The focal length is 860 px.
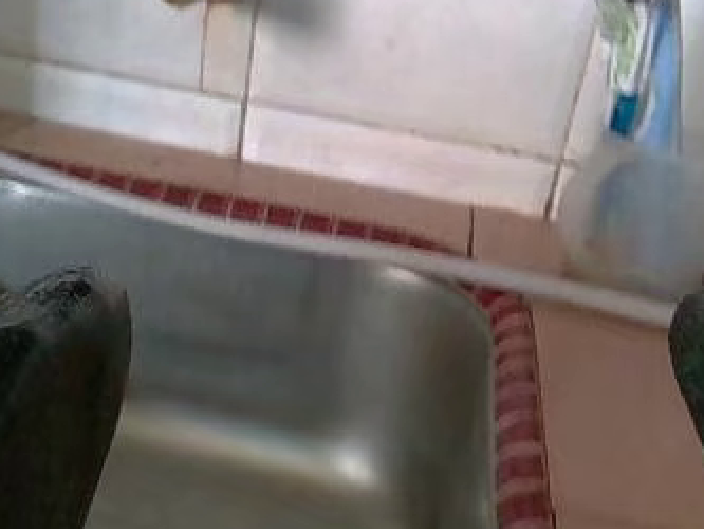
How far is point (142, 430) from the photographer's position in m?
0.479

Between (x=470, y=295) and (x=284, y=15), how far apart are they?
198 millimetres

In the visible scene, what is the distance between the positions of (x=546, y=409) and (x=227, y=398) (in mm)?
213

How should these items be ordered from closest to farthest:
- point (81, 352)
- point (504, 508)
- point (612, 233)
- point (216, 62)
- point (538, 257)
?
1. point (81, 352)
2. point (504, 508)
3. point (612, 233)
4. point (538, 257)
5. point (216, 62)

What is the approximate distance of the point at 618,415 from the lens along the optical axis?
31.8 cm

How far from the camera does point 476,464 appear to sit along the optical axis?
318 mm

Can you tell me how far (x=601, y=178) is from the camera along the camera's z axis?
384 millimetres

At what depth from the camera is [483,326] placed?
0.376 metres

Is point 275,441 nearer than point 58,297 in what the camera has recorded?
No

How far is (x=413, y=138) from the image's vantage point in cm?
49.2

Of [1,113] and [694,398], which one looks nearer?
[694,398]

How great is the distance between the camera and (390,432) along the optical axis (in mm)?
435

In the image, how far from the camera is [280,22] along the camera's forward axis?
47.9 centimetres

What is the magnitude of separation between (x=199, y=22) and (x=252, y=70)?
4.1 centimetres

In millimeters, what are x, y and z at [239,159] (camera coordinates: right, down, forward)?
(-68, -63, 507)

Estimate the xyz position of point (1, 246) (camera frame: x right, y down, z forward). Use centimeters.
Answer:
(-19.2, -1.0, 45.7)

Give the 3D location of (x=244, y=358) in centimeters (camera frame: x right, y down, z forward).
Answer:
(-5.9, 5.1, 46.0)

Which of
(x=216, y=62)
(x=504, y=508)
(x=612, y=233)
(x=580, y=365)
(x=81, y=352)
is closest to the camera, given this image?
(x=81, y=352)

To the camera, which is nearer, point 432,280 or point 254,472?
point 432,280

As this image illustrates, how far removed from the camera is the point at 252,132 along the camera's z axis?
19.84 inches

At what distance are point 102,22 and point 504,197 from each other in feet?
0.848

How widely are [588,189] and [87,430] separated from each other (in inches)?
13.25
